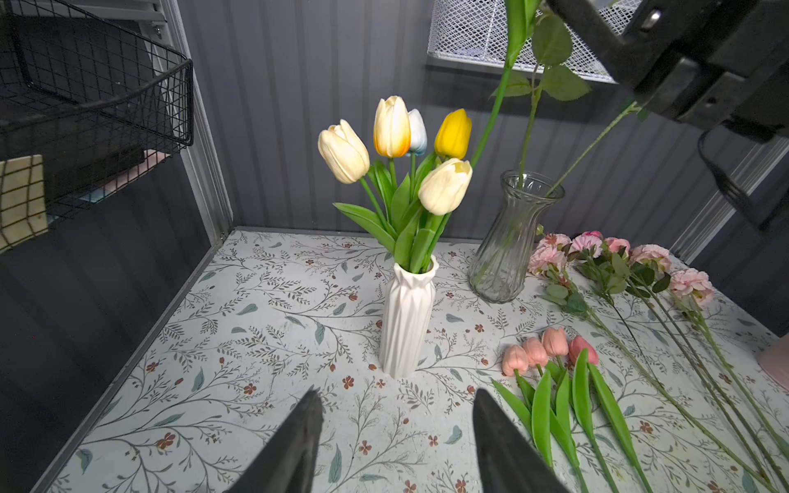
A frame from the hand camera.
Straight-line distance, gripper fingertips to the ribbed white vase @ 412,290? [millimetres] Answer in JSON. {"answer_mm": 212}
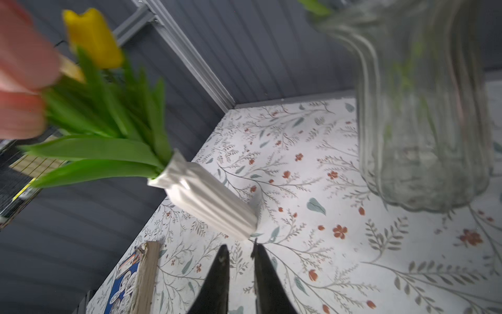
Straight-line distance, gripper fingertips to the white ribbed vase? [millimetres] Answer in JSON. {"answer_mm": 141}
